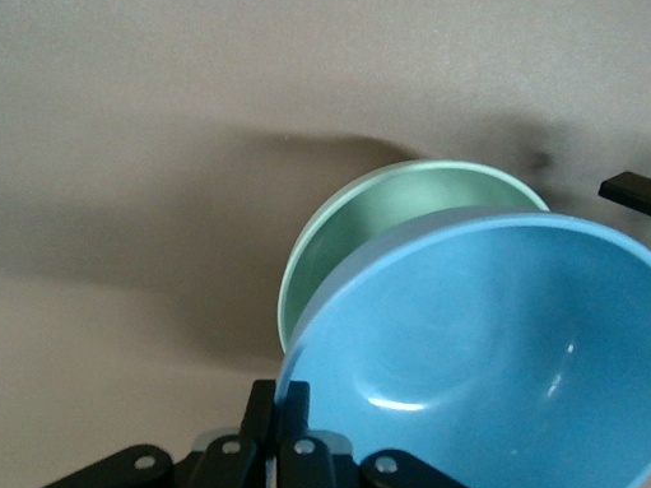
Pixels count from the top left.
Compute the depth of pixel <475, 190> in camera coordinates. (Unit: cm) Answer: Approximately 21.9 centimetres
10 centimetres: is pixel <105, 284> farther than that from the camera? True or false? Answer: True
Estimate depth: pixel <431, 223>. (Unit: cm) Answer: Approximately 13.7 centimetres
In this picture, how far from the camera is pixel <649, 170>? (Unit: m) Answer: Approximately 0.274 metres
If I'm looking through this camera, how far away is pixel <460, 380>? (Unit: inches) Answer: Approximately 8.0 inches
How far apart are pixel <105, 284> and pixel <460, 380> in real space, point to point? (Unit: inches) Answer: Approximately 7.0 inches
